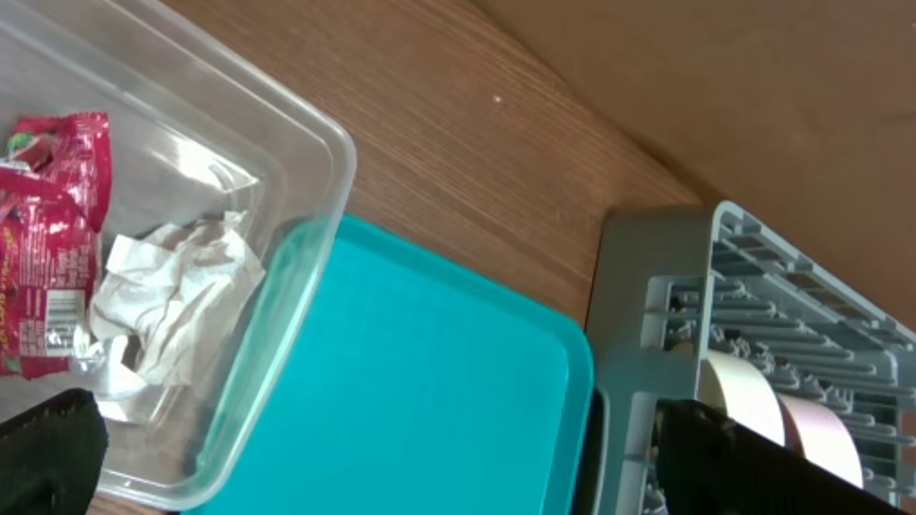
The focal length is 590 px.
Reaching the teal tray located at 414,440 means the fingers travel 0.022m to the right, 0.252m down and 0.229m forward.
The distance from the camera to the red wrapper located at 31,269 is 0.286m.
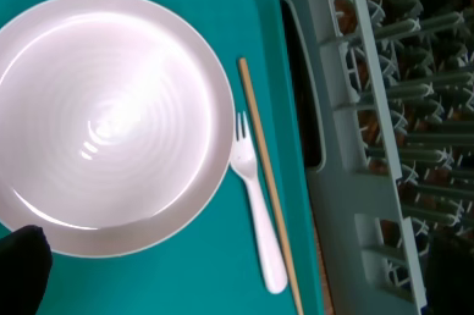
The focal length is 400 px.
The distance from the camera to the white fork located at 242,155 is 0.330m.
